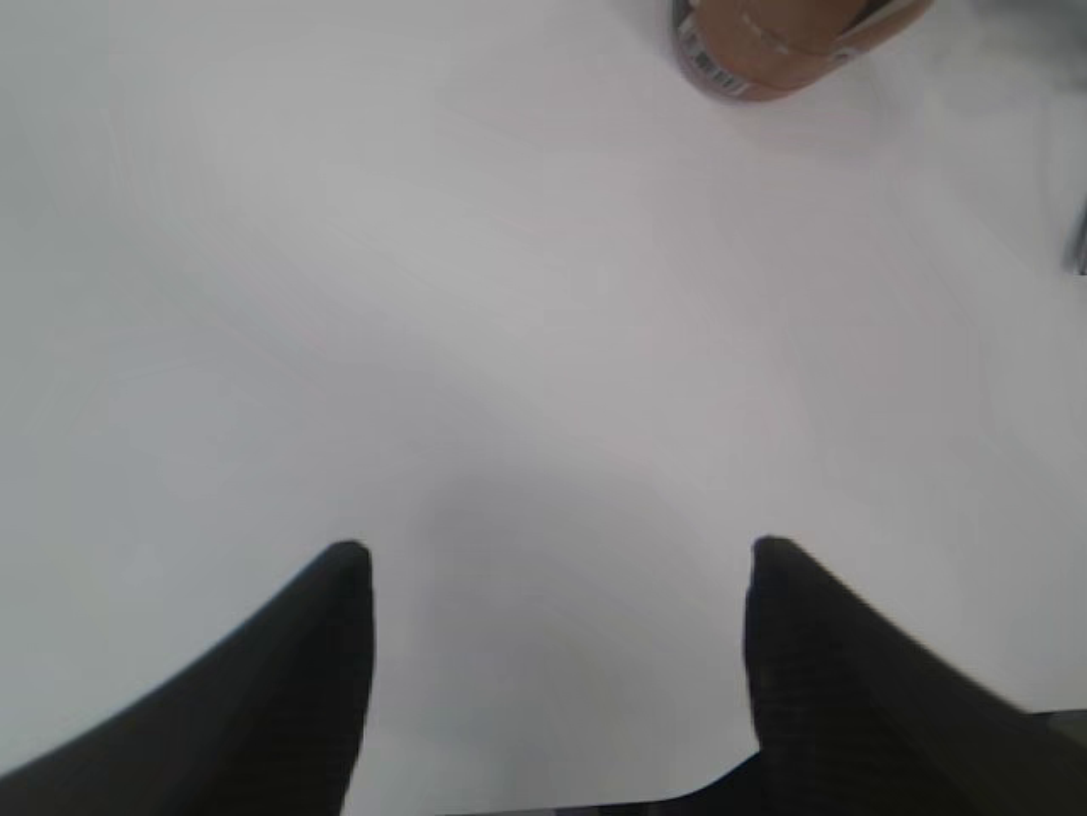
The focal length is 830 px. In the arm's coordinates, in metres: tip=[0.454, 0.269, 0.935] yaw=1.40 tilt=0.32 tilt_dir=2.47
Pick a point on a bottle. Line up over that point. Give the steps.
Bottle: pixel (744, 50)
Going straight down, the gripper lands at: (475, 427)
Gap right in the image: about 0.075 m
Gap up in the image: about 0.116 m
Image right, in the arm's axes = (cos(yaw), sin(yaw)) = (cos(1.40), sin(1.40)) = (0.170, 0.985)
Image up, in the arm's axes = (-sin(yaw), cos(yaw)) = (-0.985, 0.170)
Move = gap right * image right + gap up * image up = 0.075 * (0.170, 0.985) + 0.116 * (-0.985, 0.170) = (-0.102, 0.094) m
New position = tip + move = (0.454, 0.269) + (-0.102, 0.094) = (0.352, 0.363) m
Distance to move = sqrt((-0.102)^2 + 0.094^2) = 0.139 m
Lined up already (within 0.02 m)? 0.139 >= 0.02, so no
